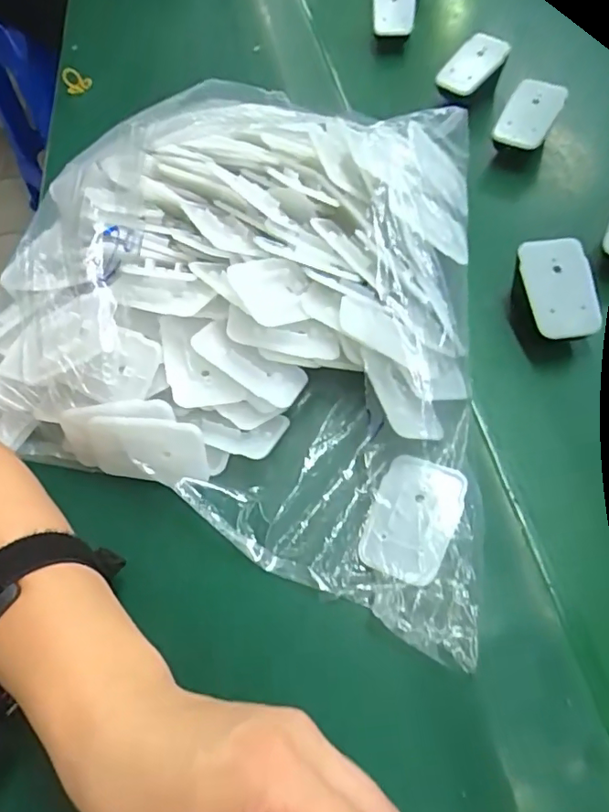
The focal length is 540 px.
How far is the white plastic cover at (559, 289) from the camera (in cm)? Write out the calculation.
Opposite edges: (547, 239), (573, 340)
Physical size ≈ 6.6 cm
Size in pixels = √((573 − 547)² + (340 − 239)²) = 104 px
Depth = focal length × physical size ÷ size in pixels = 540 × 6.6 ÷ 104 = 34.3 cm
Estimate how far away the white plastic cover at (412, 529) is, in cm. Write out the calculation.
Opposite edges: (435, 463), (389, 577)
Physical size ≈ 6.7 cm
Size in pixels = √((435 − 389)² + (577 − 463)²) = 123 px
Depth = focal length × physical size ÷ size in pixels = 540 × 6.7 ÷ 123 = 29.4 cm
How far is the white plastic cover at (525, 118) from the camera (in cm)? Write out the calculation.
Opposite edges: (546, 82), (511, 147)
Physical size ≈ 6.2 cm
Size in pixels = √((546 − 511)² + (147 − 82)²) = 74 px
Depth = focal length × physical size ÷ size in pixels = 540 × 6.2 ÷ 74 = 45.2 cm
